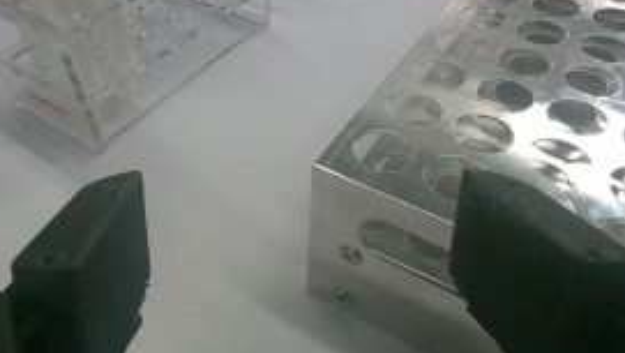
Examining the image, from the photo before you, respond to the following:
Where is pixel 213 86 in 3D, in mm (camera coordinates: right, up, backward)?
(-60, 54, -302)

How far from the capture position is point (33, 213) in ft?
0.760

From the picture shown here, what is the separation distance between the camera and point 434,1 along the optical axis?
37.8 centimetres

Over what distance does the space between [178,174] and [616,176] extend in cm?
18.5

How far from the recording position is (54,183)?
246mm

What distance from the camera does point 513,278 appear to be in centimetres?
8.7

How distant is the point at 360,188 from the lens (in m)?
0.152

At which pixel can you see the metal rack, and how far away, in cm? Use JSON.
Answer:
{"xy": [586, 84], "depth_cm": 18.8}

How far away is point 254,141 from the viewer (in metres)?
0.271

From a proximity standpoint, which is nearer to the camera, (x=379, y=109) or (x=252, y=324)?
(x=379, y=109)

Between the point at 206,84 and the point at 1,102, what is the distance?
0.125 m

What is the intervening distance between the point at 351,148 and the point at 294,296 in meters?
0.077

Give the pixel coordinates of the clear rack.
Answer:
(125, 38)

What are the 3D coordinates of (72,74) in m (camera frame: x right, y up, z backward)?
(-0.112, 0.048, -0.227)

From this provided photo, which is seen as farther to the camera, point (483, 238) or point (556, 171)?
point (556, 171)

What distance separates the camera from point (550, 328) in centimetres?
7.8

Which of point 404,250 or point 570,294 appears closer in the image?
point 570,294

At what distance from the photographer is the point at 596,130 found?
0.563 ft

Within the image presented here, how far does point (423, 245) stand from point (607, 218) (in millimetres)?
50
